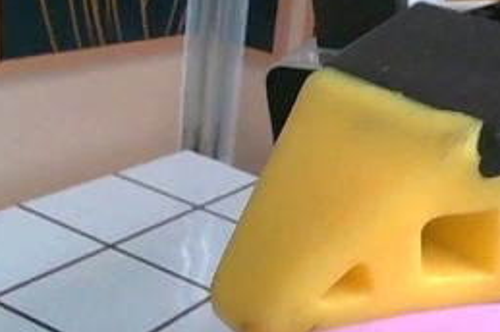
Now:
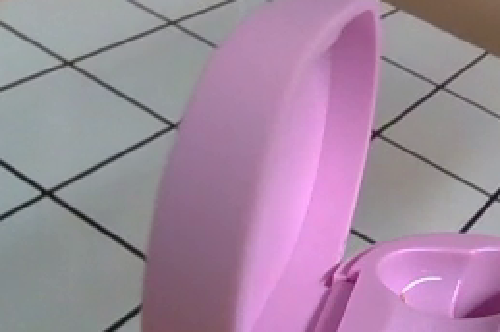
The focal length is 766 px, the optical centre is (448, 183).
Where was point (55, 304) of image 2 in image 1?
out of view
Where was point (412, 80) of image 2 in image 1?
hidden
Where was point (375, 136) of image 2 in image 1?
out of view
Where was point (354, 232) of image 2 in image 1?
out of view
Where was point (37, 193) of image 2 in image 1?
out of view
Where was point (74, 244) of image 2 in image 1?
out of view
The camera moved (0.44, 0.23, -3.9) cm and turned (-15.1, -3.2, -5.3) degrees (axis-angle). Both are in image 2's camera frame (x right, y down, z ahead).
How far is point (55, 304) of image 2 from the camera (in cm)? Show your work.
Same point in image 1: out of view, so can't triangulate
Estimated depth ~ 38.0 cm
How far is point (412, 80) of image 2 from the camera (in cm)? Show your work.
Same point in image 1: hidden, so can't triangulate
Estimated depth ~ 64.0 cm
